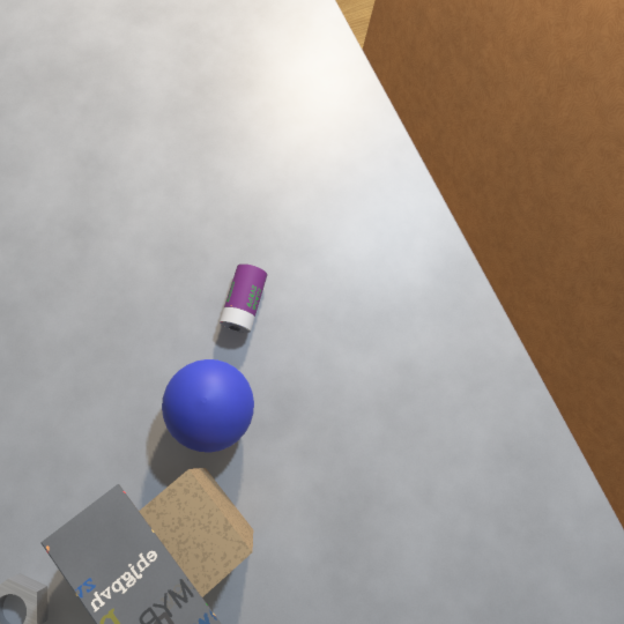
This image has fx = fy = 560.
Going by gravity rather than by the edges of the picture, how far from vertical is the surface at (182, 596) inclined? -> approx. 71 deg
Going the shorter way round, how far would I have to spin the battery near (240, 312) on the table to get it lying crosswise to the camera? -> approx. 75 deg
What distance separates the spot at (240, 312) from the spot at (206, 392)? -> approx. 8 cm
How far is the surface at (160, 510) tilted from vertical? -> approx. 90 deg
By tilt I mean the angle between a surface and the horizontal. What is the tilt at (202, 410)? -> approx. 12 deg
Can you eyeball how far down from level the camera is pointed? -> approx. 74 deg
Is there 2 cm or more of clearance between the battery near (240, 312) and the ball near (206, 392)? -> yes
